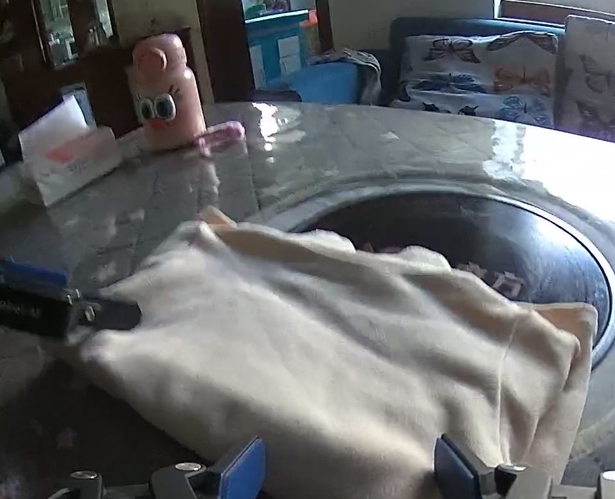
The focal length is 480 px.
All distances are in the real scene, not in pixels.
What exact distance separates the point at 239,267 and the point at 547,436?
201 mm

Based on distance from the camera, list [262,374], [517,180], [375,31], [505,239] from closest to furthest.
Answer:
[262,374] < [505,239] < [517,180] < [375,31]

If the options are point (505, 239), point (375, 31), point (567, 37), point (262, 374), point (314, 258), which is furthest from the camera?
point (375, 31)

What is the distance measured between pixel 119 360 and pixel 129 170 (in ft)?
1.321

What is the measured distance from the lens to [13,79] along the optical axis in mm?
3912

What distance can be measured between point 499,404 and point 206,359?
13.3 centimetres

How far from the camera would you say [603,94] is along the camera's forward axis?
1364mm

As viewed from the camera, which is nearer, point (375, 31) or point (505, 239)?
point (505, 239)

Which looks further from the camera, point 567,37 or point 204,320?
point 567,37

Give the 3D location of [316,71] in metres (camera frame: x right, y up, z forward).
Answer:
(0.022, 0.648, 1.638)

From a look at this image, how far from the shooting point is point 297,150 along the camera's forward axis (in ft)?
1.716

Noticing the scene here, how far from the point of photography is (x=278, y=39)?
132.25 inches

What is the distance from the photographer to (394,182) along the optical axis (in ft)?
1.375

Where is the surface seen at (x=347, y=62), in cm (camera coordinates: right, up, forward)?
(13.9, 72.3, 172.3)

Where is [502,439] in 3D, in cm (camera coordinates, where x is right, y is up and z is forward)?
(7.3, -7.0, 15.7)

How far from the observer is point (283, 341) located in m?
0.228

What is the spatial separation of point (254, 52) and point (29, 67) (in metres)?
2.437

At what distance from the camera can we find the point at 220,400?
190 mm

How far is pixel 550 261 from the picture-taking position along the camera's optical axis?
29.0cm

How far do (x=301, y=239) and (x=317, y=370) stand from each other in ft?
0.376

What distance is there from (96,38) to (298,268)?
3065 mm

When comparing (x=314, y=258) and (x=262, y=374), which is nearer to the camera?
(x=262, y=374)

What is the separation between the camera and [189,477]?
0.089 m
